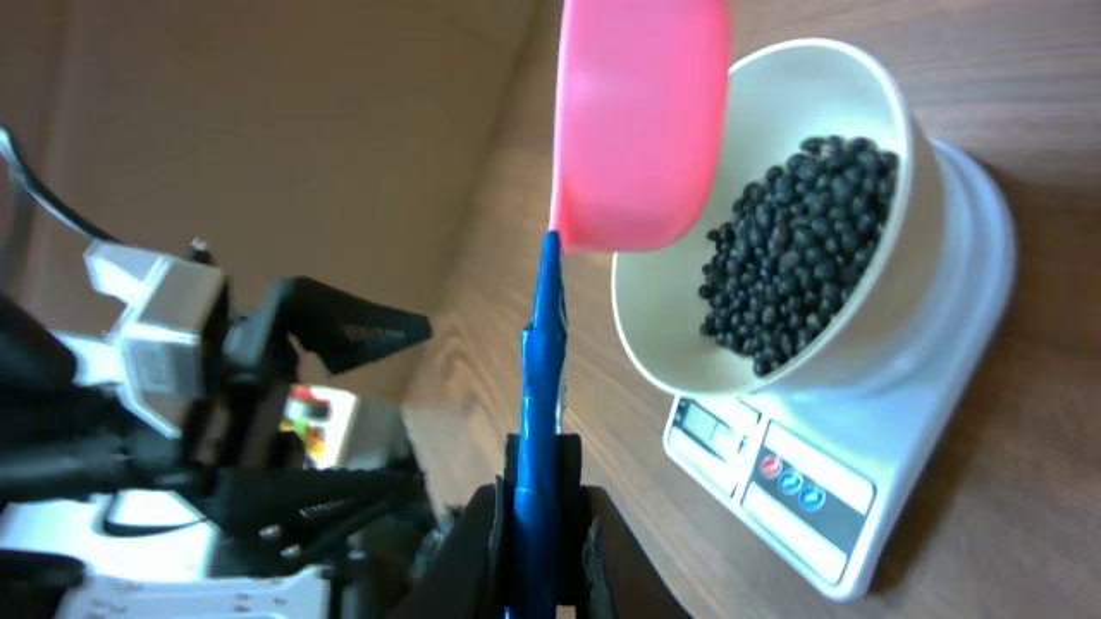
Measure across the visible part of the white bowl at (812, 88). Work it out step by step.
Physical size ~ 15.1 cm
Edges: (697, 394), (891, 79)
Size in pixels = sqrt((891 - 697)**2 + (394 - 79)**2) = 370 px
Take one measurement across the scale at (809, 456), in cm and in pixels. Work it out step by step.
Physical size ~ 19.1 cm
Edges: (745, 524), (1010, 228)
Size in pixels = sqrt((1010 - 745)**2 + (524 - 228)**2) = 397 px
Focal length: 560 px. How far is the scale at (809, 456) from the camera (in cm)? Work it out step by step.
Depth = focal length * physical size / size in pixels = 560 * 19.1 / 397 = 26.9 cm
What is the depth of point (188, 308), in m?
0.213
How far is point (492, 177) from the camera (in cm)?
89.7
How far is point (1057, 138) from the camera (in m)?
0.237
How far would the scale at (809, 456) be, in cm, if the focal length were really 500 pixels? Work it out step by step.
Depth = focal length * physical size / size in pixels = 500 * 19.1 / 397 = 24.1 cm
